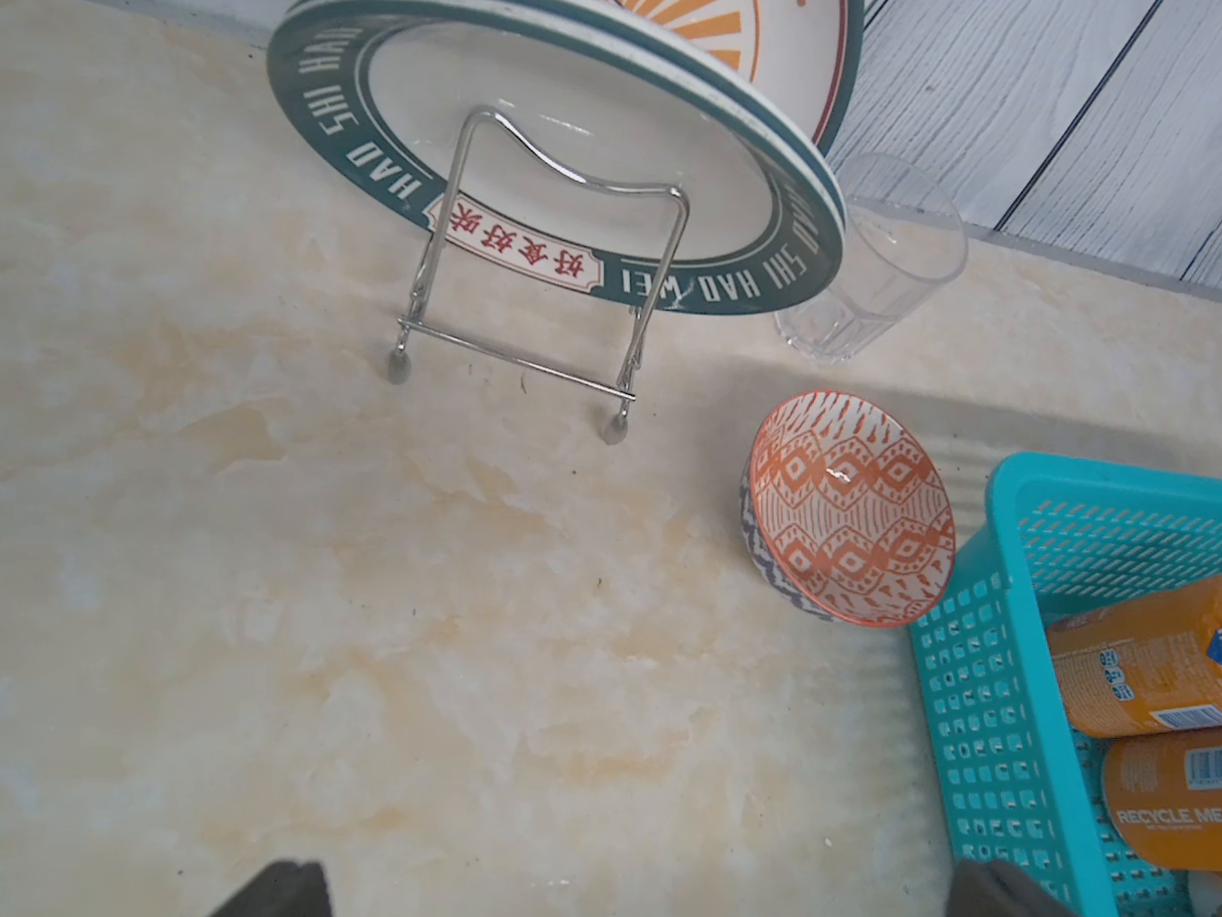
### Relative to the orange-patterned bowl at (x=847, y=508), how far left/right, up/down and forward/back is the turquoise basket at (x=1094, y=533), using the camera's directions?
12.1 centimetres to the right, 1.1 centimetres down, 2.2 centimetres back

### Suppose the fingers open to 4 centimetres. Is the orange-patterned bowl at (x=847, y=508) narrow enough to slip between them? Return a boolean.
false

